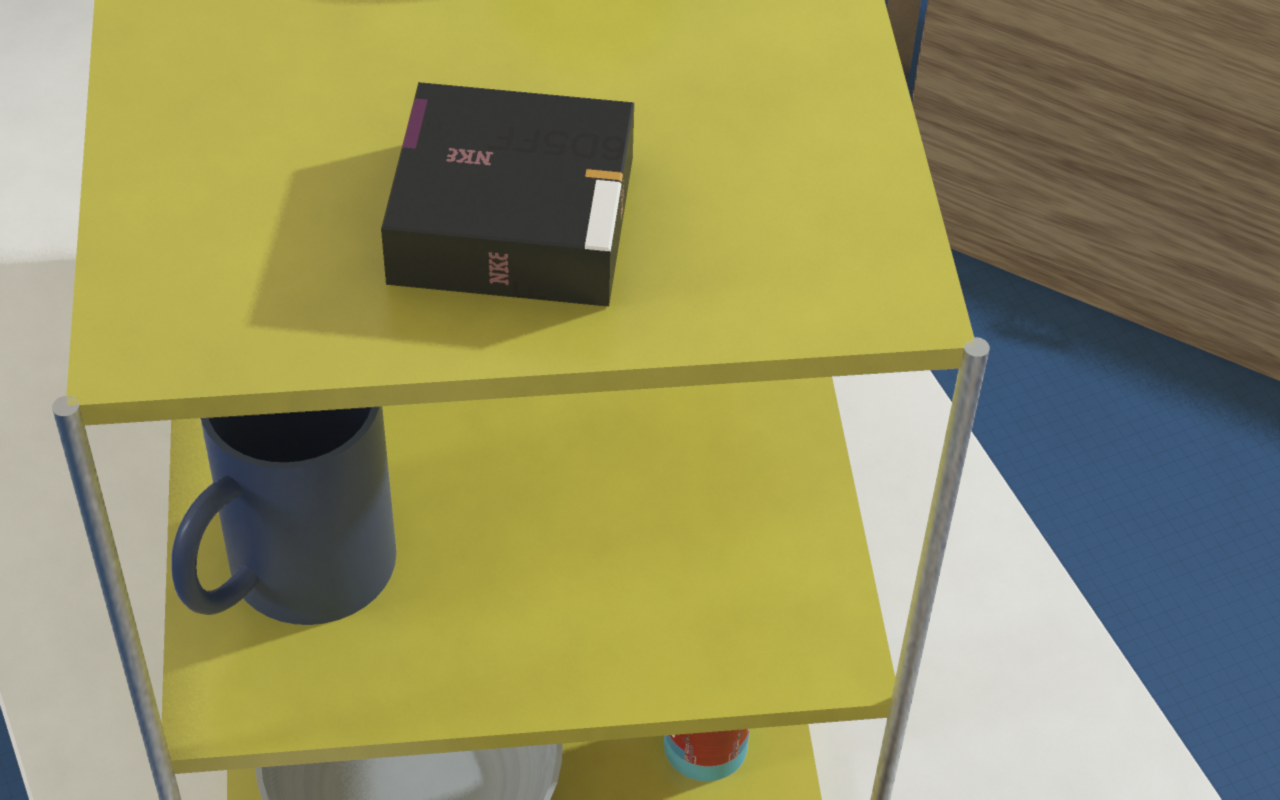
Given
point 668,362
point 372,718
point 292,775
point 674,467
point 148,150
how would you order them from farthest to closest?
point 292,775 > point 674,467 > point 372,718 > point 148,150 > point 668,362

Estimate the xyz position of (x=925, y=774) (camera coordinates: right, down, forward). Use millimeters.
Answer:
(150, 197, 1190)

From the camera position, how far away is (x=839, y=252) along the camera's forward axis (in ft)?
2.60

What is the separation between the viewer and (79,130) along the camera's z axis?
1483 millimetres

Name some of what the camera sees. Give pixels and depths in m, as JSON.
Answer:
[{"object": "box", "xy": [509, 194], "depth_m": 0.767}]

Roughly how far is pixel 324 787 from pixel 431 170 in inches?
18.93

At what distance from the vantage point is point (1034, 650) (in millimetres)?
1242

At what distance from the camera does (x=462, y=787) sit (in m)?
1.16

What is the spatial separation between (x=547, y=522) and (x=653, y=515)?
0.05 meters

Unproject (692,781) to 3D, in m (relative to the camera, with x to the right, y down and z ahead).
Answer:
(0.027, 0.197, 1.171)

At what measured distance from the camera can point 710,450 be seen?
1.02 meters

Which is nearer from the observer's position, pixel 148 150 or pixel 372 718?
pixel 148 150

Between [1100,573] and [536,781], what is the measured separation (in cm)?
101.3

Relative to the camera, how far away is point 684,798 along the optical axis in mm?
1165

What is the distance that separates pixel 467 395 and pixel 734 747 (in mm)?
447

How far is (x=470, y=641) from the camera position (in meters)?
0.95

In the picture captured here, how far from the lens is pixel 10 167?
1460mm

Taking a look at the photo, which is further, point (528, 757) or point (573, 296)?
point (528, 757)
